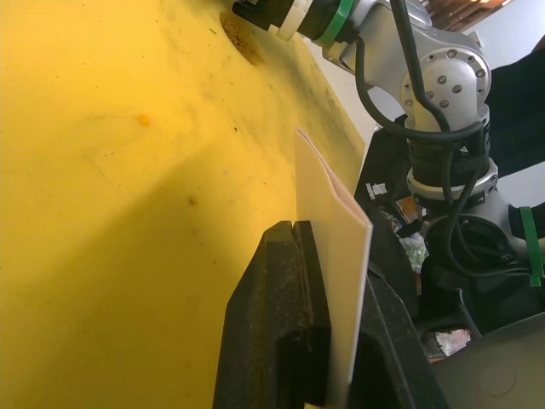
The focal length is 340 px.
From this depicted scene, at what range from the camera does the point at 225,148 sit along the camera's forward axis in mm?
165

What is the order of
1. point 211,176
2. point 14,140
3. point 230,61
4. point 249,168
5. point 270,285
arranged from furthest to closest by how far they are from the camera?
point 230,61
point 249,168
point 211,176
point 14,140
point 270,285

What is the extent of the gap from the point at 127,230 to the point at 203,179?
0.04 metres

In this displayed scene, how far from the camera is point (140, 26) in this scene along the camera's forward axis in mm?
152

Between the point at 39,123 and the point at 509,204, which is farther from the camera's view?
the point at 509,204

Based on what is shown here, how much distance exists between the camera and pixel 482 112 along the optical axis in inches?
9.29

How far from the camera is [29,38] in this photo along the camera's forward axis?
4.15 inches

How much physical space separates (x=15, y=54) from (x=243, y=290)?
100 mm

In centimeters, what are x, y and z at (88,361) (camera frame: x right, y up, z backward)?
(-4.6, -3.9, -8.4)

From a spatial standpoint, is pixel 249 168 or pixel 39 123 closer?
pixel 39 123

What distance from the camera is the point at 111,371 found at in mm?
87

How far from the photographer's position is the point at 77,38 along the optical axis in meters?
0.12

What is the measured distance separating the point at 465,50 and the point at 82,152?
241mm

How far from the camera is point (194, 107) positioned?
0.521 ft

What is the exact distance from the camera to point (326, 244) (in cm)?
6.6

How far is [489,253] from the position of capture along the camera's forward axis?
286 millimetres

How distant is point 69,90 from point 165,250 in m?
0.06

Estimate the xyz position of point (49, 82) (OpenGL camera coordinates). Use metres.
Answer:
(-0.070, 0.039, -0.105)

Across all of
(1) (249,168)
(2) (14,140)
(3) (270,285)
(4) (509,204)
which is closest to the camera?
(3) (270,285)

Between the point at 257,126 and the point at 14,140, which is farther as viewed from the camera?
the point at 257,126

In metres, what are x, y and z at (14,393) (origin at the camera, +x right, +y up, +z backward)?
(-0.054, -0.040, -0.071)

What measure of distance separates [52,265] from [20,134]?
0.04 m

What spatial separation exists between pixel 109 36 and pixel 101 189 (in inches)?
2.76
